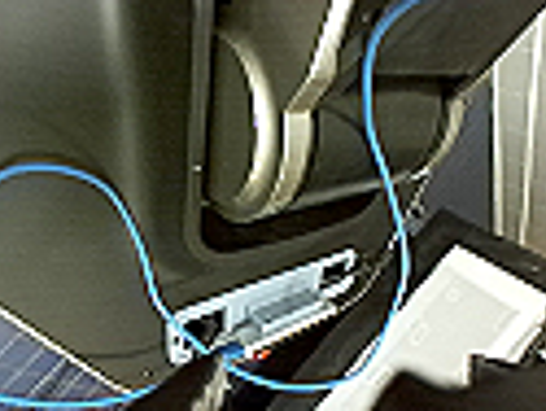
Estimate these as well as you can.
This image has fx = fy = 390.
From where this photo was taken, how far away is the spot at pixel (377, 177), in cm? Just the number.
27.3
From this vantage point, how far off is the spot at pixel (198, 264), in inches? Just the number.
11.9
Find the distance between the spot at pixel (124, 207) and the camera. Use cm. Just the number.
25.1
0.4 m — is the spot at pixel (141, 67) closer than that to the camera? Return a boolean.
True
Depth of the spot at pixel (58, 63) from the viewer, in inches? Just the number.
8.3
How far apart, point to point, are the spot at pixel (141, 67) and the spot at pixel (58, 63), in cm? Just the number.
4.3
